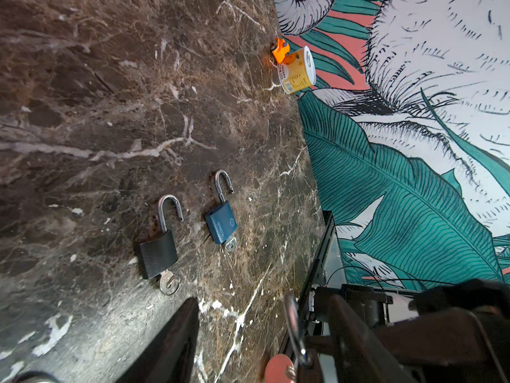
Which would a vertical shutter slit moving right-to-left across the frame expose last, the silver key at (171, 285) or the pinkish-red disc at (278, 368)?
Answer: the silver key
Looking at this photo, which side of the pinkish-red disc at (278, 368) holds the black padlock at (157, 254), left or right?
Answer: left
Turn the image a quarter turn counterclockwise. Which of the black padlock at (157, 254) or the pinkish-red disc at (278, 368) would then be further left?
Answer: the black padlock
With the camera held level facing south, which way from centre lies the black padlock at (157, 254), east or west?
Answer: east
